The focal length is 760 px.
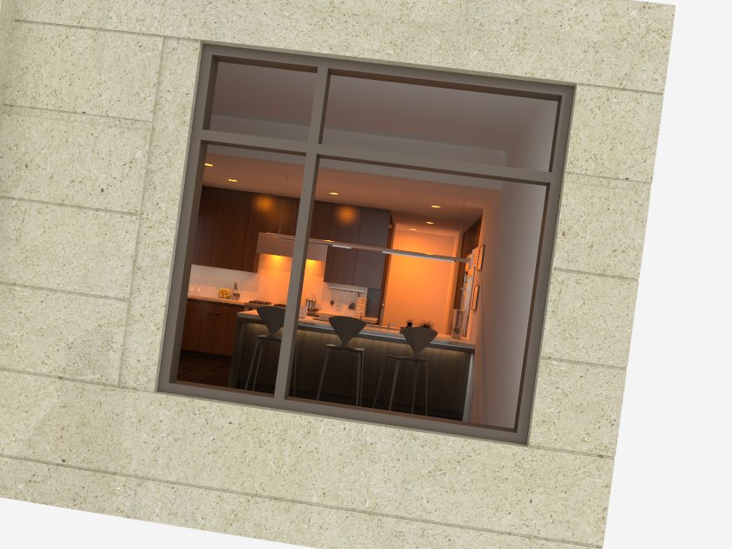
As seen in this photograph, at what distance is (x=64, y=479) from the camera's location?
476cm

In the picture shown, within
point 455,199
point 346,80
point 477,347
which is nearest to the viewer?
point 346,80

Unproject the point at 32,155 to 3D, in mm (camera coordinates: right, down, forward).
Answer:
(-2094, -747, 4829)

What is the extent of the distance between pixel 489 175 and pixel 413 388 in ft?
14.7

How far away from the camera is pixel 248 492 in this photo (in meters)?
4.65

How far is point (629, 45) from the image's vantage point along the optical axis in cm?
455

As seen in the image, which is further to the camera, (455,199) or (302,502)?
(455,199)

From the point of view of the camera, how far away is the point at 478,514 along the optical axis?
14.9 feet

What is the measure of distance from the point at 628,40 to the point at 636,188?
89cm

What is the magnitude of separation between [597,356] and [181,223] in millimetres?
2675

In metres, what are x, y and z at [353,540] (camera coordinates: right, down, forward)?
(-0.08, 1.61, 4.60)

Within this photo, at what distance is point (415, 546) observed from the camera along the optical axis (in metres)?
4.57

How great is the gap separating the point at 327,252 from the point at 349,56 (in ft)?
23.1

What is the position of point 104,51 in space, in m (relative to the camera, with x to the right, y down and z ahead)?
(-1.63, -1.39, 4.80)

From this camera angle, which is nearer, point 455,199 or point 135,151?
point 135,151

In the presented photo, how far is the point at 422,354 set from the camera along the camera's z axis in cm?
885

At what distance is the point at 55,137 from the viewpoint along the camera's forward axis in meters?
4.82

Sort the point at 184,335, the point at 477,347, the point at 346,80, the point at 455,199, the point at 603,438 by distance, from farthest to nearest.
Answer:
1. the point at 184,335
2. the point at 455,199
3. the point at 477,347
4. the point at 346,80
5. the point at 603,438

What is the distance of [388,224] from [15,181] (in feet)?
23.7

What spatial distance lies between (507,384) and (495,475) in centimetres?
130

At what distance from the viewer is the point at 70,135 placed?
4806 mm

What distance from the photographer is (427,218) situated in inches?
477

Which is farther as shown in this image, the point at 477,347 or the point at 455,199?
the point at 455,199
